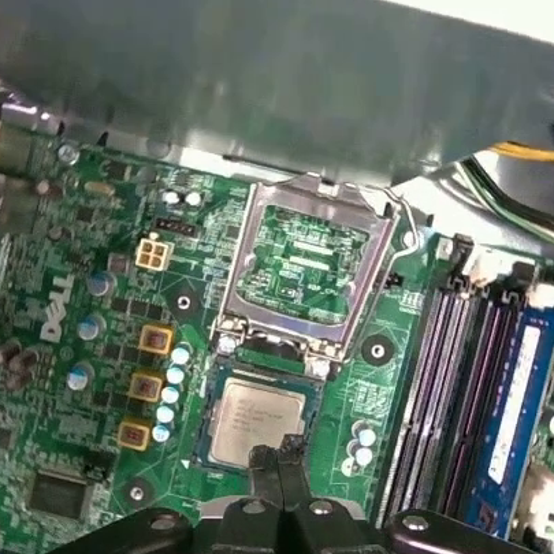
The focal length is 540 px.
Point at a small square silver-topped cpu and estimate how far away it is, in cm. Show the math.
Location: (255, 413)
Edges: (247, 467), (266, 386)
Size in pixels = √((266 − 247)² + (467 − 386)²) = 83 px
Actual size ≈ 3.1 cm
Distance = focal length × actual size / size in pixels = 540 × 3.1 / 83 = 20.2 cm
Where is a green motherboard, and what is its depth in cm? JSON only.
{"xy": [112, 289], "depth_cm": 20.3}
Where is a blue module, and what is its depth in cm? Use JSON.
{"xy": [489, 502], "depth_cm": 18.4}
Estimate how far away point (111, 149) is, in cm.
20.4
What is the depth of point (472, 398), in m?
0.20
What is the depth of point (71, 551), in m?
0.09
